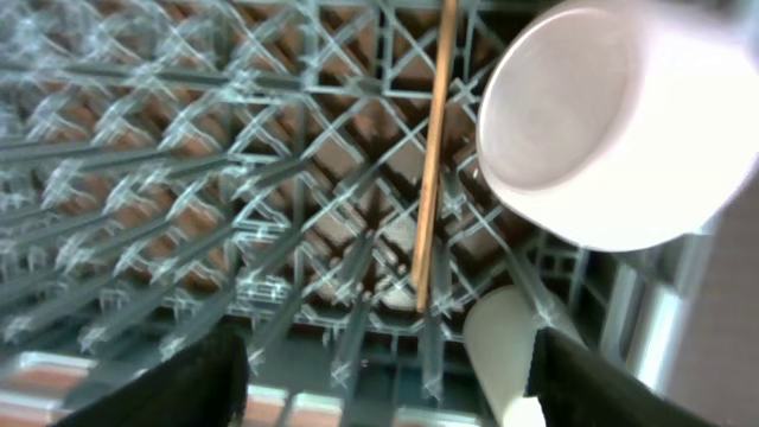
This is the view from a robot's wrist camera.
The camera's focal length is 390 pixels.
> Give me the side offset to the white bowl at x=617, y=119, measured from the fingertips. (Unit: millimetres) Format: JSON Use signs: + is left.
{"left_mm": -87}
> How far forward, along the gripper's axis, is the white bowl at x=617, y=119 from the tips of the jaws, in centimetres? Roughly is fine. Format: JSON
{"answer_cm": 7}
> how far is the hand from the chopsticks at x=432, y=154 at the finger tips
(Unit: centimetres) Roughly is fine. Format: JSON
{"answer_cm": 16}
